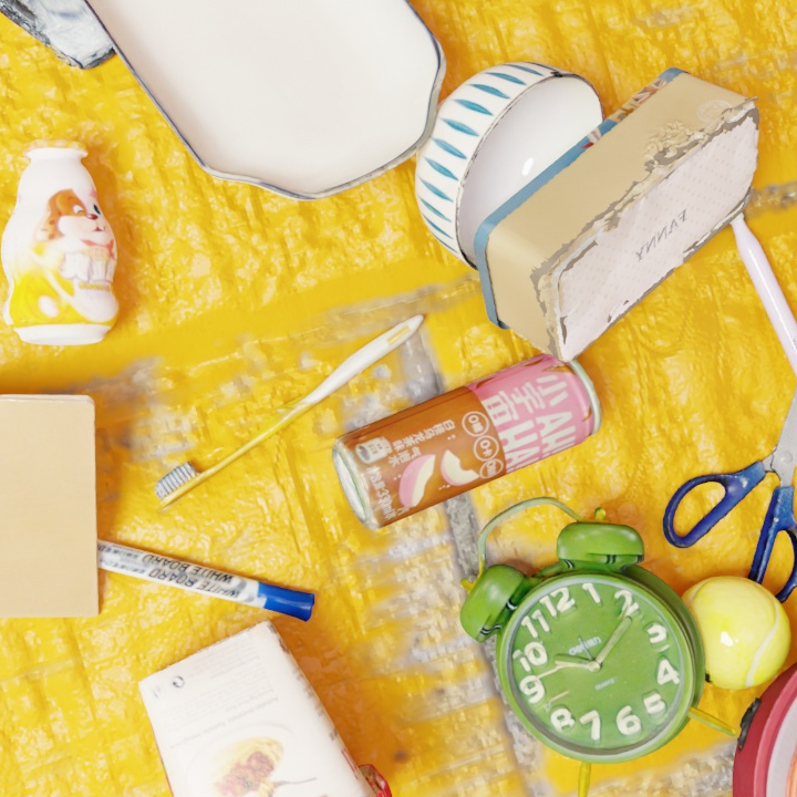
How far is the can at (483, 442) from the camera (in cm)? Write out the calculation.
Edge pixels: (342, 489), (592, 384)
Real span: about 15.6 cm
Apparent span = sqrt((592 - 342)^2 + (489 - 384)^2) = 271 px
Focal length: about 1020 px
Depth = focal length * real span / apparent span = 1020 * 15.6 / 271 = 58.7 cm
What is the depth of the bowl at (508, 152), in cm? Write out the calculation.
Edge pixels: (582, 76), (437, 240)
Real span: about 12.4 cm
Apparent span = sqrt((582 - 437)^2 + (240 - 76)^2) = 219 px
Depth = focal length * real span / apparent span = 1020 * 12.4 / 219 = 57.8 cm
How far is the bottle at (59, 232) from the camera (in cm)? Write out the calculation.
Edge pixels: (56, 144), (61, 345)
Real span: about 11.0 cm
Apparent span = sqrt((61 - 56)^2 + (345 - 144)^2) = 201 px
Depth = focal length * real span / apparent span = 1020 * 11.0 / 201 = 55.8 cm
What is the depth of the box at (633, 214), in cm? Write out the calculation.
Edge pixels: (496, 324), (752, 99)
Real span: about 19.2 cm
Apparent span = sqrt((752 - 496)^2 + (324 - 99)^2) = 341 px
Depth = focal length * real span / apparent span = 1020 * 19.2 / 341 = 57.4 cm
